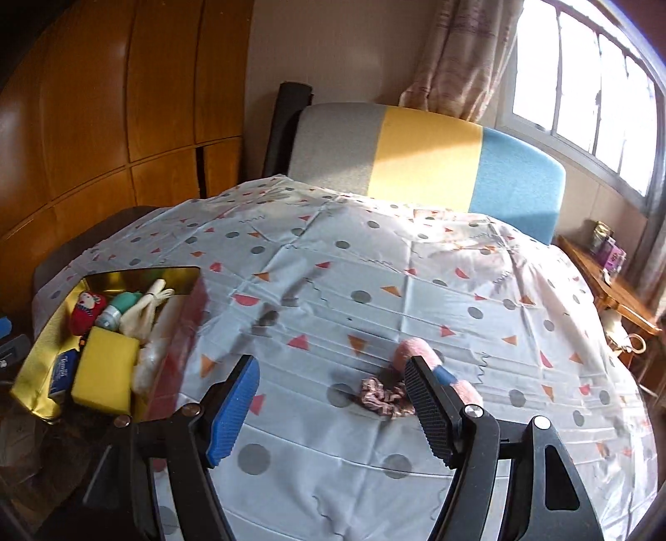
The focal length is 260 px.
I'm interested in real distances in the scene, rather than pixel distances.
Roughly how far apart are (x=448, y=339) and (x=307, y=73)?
1.37 metres

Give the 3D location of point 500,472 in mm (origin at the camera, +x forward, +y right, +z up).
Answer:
(181, 186, -200)

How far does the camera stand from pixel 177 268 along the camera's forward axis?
1.090ft

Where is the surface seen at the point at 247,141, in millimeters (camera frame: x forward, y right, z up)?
(1301, -509, 908)

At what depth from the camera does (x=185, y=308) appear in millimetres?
267

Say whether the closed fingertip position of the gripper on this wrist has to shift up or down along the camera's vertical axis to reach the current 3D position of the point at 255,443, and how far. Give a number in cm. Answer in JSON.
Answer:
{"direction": "down", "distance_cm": 10.9}

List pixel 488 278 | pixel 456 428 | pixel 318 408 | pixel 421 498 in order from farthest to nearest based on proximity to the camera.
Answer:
pixel 488 278
pixel 318 408
pixel 421 498
pixel 456 428

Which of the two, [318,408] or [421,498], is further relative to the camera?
[318,408]

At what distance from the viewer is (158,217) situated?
0.62 m

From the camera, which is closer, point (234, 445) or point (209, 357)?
point (234, 445)

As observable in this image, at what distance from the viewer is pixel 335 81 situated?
37.13 inches

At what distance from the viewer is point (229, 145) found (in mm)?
1205

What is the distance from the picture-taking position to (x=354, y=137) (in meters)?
0.86

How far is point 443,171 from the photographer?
778 mm

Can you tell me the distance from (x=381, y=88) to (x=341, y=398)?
125.1 centimetres

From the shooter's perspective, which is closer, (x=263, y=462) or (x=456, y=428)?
(x=456, y=428)

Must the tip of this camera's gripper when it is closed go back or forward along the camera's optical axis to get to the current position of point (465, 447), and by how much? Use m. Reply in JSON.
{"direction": "back", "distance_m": 0.071}

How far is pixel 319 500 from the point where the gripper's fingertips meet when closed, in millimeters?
152

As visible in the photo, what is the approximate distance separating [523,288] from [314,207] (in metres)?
0.54

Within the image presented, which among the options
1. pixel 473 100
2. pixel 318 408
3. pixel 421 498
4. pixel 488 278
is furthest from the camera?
pixel 473 100

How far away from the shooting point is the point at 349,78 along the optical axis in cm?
91.3

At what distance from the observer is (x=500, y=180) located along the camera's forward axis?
0.70 meters

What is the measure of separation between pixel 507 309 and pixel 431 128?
0.71 meters

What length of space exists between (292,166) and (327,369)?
966 mm

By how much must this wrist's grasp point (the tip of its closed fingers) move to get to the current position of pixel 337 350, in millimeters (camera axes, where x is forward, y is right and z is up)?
(180, 7, -37)

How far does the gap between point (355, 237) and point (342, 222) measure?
0.192 ft

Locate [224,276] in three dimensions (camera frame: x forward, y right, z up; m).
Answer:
(0.401, -0.177, 0.025)
